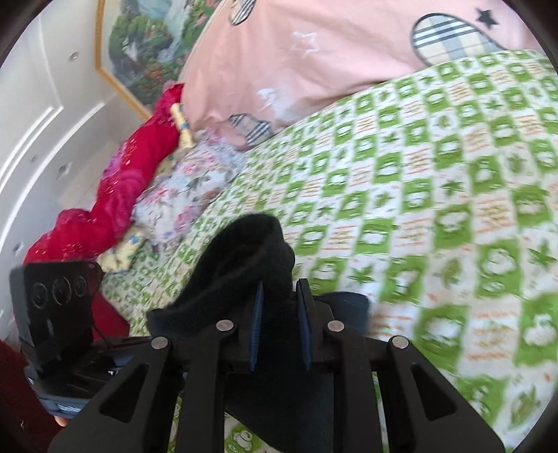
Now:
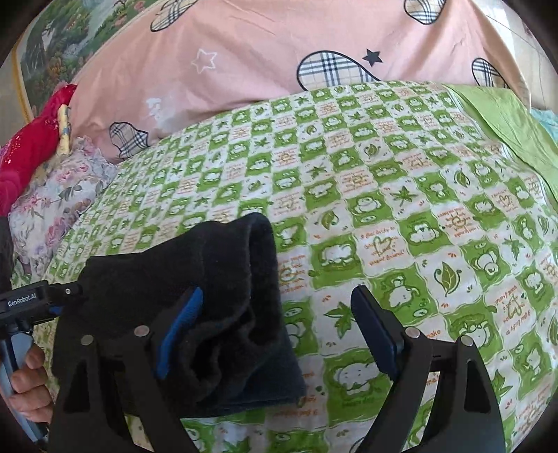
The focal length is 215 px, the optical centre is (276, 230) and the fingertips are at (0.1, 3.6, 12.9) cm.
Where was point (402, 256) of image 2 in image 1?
[503, 360]
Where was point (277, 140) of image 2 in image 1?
[407, 136]
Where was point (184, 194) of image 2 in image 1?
[308, 199]
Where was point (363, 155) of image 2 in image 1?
[506, 172]
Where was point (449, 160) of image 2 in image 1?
out of view
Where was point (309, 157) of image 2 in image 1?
[444, 164]
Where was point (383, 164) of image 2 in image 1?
[527, 192]
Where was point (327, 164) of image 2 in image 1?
[464, 179]
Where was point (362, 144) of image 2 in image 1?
[505, 151]
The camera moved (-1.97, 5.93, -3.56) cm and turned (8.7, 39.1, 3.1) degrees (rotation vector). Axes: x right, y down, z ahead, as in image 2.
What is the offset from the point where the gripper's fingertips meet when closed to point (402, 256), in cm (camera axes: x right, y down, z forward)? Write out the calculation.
Match in image 1: (503, 360)
Lens distortion: too large to triangulate
Depth ≈ 14.3 cm
Right of the camera ≈ 9.6 cm
Down from the camera ≈ 2.0 cm
From the fingertips = (right, down, depth) - fingertips = (9.6, 2.0, 14.3) - (0.1, 3.6, 12.9) = (9.5, -1.6, 1.4) cm
Between the fingers? no
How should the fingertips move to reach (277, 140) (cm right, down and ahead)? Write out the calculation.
Match in image 1: (407, 136)
Lens distortion: too large to triangulate
Depth ≈ 32.5 cm
Right of the camera ≈ 0.2 cm
Down from the camera ≈ -14.5 cm
From the fingertips = (right, down, depth) - fingertips = (0.2, -14.5, 32.5) - (0.1, 3.6, 12.9) = (0.1, -18.1, 19.6) cm
Between the fingers? no
